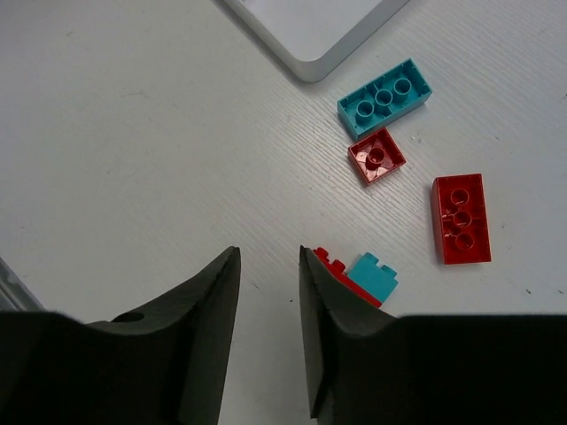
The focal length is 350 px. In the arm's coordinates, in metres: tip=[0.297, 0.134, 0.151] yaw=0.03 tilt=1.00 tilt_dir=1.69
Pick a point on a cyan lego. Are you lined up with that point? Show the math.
Cyan lego: pixel (392, 95)
Going straight down, the gripper lands at: (299, 255)
Error right in the image ≈ 0.074 m
Error up in the image ≈ 0.123 m
Image right, in the arm's axes = (cos(yaw), sin(yaw)) = (cos(0.03), sin(0.03)) = (1.000, 0.030)
Image up, in the arm's axes = (-sin(yaw), cos(yaw)) = (-0.030, 1.000)
Move = error right · image right + error up · image up = 0.074 · (1.000, 0.030) + 0.123 · (-0.030, 1.000) = (0.070, 0.125) m
Target = tip + move = (0.297, 0.134) + (0.070, 0.125) = (0.367, 0.259) m
Length of the move = √(0.070² + 0.125²) = 0.143 m
Lined up (within 0.02 m)? 0.143 ≥ 0.02, so no
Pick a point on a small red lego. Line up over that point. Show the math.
Small red lego: pixel (457, 195)
Going straight down, the gripper lands at: (299, 255)
Error right in the image ≈ 0.118 m
Error up in the image ≈ 0.044 m
Image right, in the arm's axes = (cos(yaw), sin(yaw)) = (cos(0.03), sin(0.03)) = (1.000, 0.030)
Image up, in the arm's axes = (-sin(yaw), cos(yaw)) = (-0.030, 1.000)
Move = error right · image right + error up · image up = 0.118 · (1.000, 0.030) + 0.044 · (-0.030, 1.000) = (0.117, 0.048) m
Target = tip + move = (0.297, 0.134) + (0.117, 0.048) = (0.414, 0.182) m
Length of the move = √(0.117² + 0.048²) = 0.126 m
Lined up before the move (within 0.02 m)? 0.126 ≥ 0.02, so no
